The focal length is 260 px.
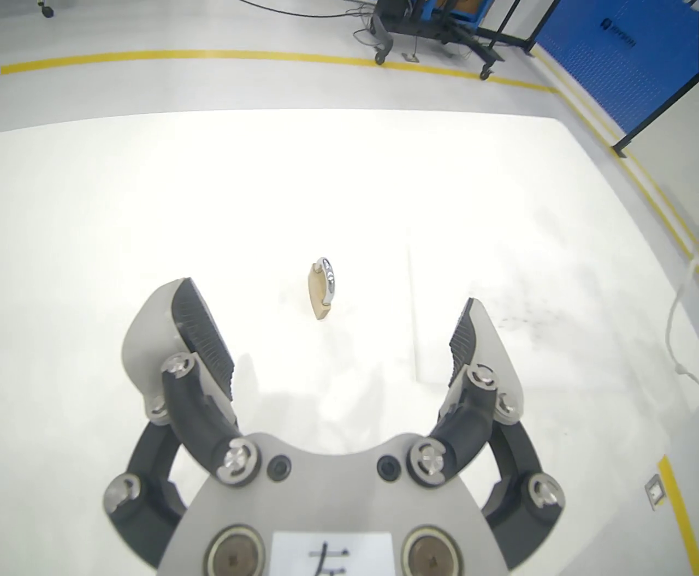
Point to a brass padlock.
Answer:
(319,291)

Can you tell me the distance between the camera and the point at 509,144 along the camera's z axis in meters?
0.437

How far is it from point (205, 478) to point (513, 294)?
0.361 metres

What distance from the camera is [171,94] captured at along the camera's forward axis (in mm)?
1276

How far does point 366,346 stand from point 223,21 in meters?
2.468

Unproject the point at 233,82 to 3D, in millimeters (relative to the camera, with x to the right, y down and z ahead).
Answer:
(-596, -1156, 1408)

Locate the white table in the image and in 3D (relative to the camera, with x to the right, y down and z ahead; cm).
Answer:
(492,191), at (22.4, -14.2, 37.6)

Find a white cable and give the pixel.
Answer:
(668, 333)

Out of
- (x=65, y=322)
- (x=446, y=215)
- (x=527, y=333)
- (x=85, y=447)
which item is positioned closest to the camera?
(x=85, y=447)

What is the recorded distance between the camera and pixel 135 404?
192 millimetres

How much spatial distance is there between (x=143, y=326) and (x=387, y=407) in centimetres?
21.0

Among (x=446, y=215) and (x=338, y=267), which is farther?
(x=446, y=215)

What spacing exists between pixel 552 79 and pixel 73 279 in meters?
3.876

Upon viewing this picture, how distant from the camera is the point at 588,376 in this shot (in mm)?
298

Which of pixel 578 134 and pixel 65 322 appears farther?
pixel 578 134

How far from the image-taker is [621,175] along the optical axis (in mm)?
2029

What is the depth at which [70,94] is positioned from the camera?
1137mm

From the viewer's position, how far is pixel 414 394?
0.805ft

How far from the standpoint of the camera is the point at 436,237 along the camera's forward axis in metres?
0.319

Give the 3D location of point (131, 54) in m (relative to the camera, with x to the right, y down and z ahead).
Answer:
(-1.184, -1.328, 1.338)
